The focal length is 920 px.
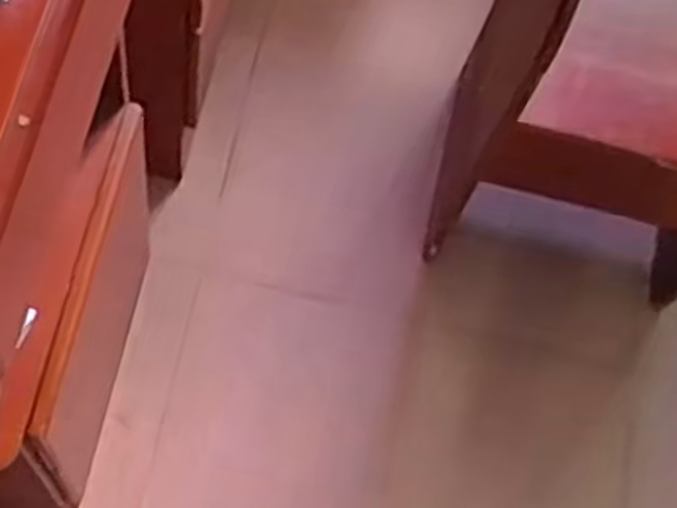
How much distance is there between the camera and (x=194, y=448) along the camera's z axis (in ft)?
3.864

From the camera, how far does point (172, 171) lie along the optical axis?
1.263 m

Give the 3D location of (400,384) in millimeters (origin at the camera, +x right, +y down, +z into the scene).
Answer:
(84, 188, 1352)

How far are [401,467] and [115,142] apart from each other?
2.255 ft

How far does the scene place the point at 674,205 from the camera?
51.90 inches

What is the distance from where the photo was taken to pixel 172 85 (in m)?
1.061

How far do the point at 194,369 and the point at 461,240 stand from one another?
0.568 meters

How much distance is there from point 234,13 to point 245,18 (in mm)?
20

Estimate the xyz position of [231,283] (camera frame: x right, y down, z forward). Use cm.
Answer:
(-14.5, 3.9, 122.9)

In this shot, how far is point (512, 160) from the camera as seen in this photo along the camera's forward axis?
151.0 cm

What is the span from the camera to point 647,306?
1.364 m

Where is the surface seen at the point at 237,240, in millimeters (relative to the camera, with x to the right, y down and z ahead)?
(-138, -18, 1246)

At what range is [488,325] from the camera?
5.084 feet

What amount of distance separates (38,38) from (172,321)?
2.525ft

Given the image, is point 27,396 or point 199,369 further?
point 199,369

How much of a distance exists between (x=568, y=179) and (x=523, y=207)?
0.295 ft

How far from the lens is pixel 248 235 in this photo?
1.248m

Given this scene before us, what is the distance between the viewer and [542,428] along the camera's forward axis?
1.306m

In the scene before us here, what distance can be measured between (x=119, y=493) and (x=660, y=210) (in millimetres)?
815
